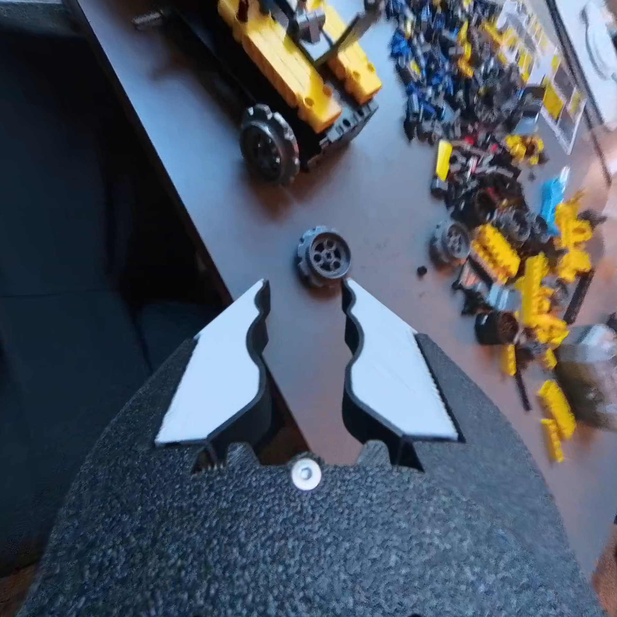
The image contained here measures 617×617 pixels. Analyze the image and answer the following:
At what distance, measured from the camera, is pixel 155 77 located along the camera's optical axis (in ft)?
0.467

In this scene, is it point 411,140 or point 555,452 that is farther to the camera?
point 555,452

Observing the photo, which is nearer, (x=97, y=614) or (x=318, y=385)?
(x=97, y=614)

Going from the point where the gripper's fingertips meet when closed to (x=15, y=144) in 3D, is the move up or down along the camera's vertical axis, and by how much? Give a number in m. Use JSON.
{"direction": "up", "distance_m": 0.101}

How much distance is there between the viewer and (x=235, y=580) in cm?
3.9

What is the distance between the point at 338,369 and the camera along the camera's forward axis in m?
0.170

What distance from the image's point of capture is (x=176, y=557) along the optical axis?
41 millimetres

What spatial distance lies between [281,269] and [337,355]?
2.63 inches

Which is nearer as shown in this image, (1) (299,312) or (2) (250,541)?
(2) (250,541)

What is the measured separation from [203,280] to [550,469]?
41.8 cm

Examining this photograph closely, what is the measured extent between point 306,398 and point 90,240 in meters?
0.207

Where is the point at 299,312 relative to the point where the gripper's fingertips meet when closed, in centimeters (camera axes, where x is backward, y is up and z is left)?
(-1.0, -1.6, 0.5)

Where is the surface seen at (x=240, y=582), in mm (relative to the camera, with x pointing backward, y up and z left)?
(-39, -41, 10)

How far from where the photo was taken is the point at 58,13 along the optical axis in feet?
2.277

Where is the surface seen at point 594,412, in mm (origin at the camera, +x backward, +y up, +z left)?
(-263, -106, -291)

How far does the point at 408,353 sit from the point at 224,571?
7.1 centimetres

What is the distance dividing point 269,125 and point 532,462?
0.162 metres

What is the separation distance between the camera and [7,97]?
0.600 ft

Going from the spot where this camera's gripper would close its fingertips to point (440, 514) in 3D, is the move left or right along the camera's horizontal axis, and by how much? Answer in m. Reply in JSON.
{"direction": "right", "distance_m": 0.024}

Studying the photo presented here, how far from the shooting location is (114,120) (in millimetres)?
217

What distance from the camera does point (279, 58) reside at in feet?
0.435

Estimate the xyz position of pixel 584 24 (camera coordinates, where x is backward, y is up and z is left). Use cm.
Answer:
(-41.0, 45.0, -43.7)

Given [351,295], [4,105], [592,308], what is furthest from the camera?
[592,308]

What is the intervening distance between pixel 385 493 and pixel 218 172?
168 millimetres

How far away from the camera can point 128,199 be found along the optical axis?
225 millimetres

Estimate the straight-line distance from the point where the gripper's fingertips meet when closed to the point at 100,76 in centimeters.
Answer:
25.5

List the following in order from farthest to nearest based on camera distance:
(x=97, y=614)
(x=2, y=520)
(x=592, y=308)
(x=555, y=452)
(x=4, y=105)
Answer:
(x=592, y=308), (x=555, y=452), (x=4, y=105), (x=2, y=520), (x=97, y=614)
